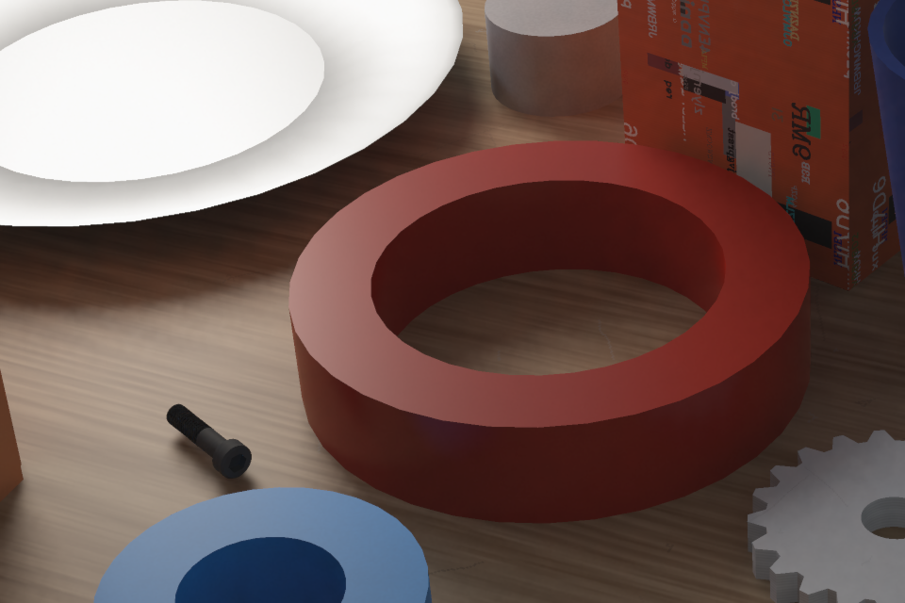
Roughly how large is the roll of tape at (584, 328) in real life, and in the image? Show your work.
Actual size: about 10.8 cm
Edges: (295, 352), (810, 311)
Size in pixels = sqrt((810 - 295)^2 + (352 - 311)^2) = 517 px
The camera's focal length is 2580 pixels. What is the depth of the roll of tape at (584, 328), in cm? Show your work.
Distance from the camera = focal length * actual size / size in pixels = 2580 * 10.8 / 517 = 53.9 cm
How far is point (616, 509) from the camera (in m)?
0.518
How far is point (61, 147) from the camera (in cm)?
65.6
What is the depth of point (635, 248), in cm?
58.6
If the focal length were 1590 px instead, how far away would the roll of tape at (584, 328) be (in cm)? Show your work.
Distance from the camera = focal length * actual size / size in pixels = 1590 * 10.8 / 517 = 33.2 cm
